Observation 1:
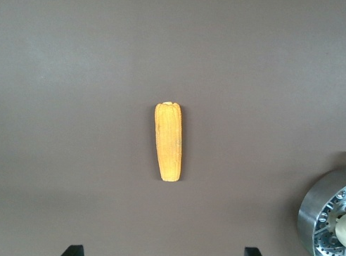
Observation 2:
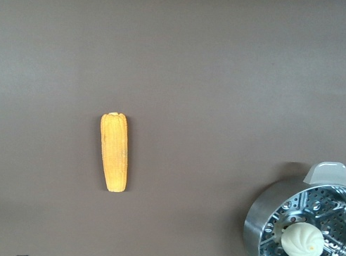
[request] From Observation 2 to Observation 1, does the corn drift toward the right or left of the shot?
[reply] right
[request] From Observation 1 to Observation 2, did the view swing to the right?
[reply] yes
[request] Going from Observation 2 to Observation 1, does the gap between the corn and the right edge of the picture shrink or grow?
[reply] shrink
